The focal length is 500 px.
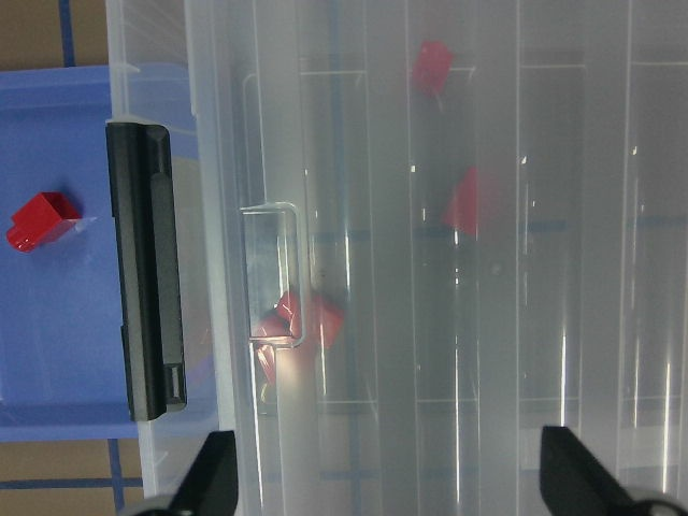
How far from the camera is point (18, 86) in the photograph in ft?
1.388

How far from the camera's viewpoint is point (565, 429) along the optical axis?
0.462ft

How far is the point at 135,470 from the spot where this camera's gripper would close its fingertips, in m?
0.424

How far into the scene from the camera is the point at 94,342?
47.3 centimetres

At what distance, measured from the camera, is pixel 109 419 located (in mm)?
465

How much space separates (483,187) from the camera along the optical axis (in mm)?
281

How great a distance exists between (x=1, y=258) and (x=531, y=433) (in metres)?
0.476

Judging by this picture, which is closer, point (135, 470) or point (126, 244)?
point (126, 244)

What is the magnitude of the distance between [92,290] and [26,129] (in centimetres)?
15.7

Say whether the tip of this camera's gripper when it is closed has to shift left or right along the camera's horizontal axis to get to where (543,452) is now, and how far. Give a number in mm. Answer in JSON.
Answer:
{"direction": "right", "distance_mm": 45}

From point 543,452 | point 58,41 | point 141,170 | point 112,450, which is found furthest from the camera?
point 112,450

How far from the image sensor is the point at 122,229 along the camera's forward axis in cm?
28.6

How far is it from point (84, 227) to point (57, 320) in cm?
9.4

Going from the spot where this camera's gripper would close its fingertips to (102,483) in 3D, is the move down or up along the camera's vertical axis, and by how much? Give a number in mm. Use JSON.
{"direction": "down", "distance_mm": 164}

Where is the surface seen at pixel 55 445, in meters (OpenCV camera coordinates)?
(-0.287, 0.183, 0.489)

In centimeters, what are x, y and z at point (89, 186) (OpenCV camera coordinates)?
(-23.5, -6.7, 45.6)

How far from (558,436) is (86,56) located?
1.572 ft

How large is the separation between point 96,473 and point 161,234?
33.0cm

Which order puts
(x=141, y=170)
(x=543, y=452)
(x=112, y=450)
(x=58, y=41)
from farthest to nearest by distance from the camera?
(x=112, y=450) > (x=58, y=41) > (x=141, y=170) > (x=543, y=452)

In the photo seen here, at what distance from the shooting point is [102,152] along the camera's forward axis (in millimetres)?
452

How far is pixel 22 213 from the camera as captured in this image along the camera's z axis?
43.0cm

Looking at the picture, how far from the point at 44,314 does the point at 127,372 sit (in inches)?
9.08

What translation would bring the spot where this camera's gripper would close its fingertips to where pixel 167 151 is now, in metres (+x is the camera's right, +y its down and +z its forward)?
(-0.118, -0.121, 0.132)

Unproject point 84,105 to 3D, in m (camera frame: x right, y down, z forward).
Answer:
(-0.235, -0.138, 0.445)

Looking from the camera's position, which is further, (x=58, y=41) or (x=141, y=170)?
(x=58, y=41)

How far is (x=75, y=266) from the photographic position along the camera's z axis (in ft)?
1.523

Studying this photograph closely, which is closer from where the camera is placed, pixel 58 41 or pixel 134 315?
pixel 134 315
